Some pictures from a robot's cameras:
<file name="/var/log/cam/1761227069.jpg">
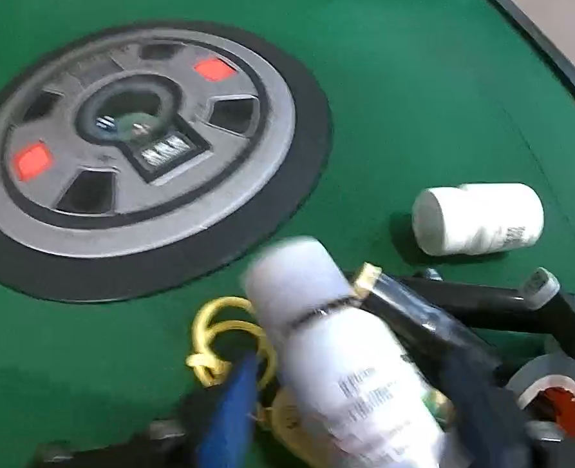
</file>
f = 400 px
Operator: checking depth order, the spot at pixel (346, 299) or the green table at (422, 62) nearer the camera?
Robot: The spot at pixel (346, 299)
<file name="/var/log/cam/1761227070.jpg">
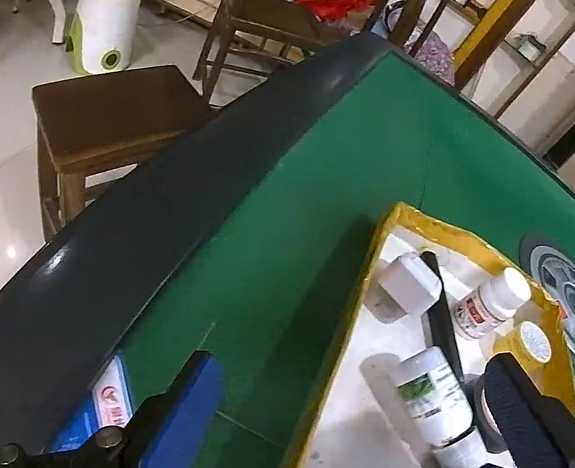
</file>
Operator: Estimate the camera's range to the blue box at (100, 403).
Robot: Approx. 157 mm
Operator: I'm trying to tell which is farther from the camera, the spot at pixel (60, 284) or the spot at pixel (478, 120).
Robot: The spot at pixel (478, 120)
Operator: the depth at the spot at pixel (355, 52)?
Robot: Approx. 586 mm
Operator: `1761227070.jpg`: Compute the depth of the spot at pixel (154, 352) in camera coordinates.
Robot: Approx. 184 mm
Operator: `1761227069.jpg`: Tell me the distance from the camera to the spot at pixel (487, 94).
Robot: Approx. 273 mm
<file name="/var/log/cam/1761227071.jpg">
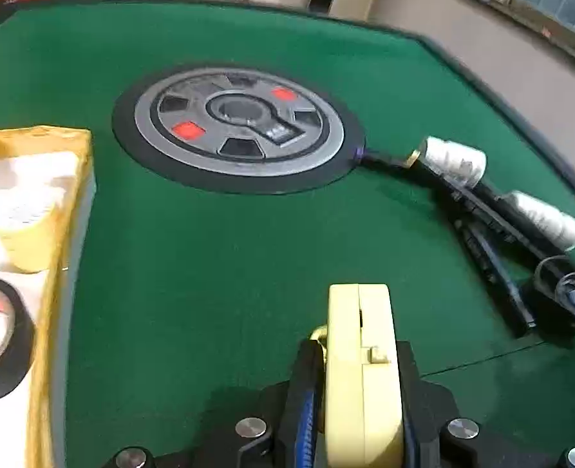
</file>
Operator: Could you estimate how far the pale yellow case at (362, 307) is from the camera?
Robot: Approx. 111 mm
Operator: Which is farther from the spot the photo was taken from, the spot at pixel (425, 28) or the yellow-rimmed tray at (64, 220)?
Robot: The spot at pixel (425, 28)
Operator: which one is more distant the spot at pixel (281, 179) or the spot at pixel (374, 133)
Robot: The spot at pixel (374, 133)
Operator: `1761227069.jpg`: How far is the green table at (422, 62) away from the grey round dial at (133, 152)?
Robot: Approx. 228 mm
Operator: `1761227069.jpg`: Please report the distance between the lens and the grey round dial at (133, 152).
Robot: Approx. 187 mm
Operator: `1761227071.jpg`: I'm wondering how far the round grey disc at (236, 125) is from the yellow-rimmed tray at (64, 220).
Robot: Approx. 195 mm
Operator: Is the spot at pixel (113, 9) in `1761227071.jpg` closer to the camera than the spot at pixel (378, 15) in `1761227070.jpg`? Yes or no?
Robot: Yes
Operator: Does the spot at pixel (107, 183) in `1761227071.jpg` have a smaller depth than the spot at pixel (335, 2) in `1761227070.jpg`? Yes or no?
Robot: Yes
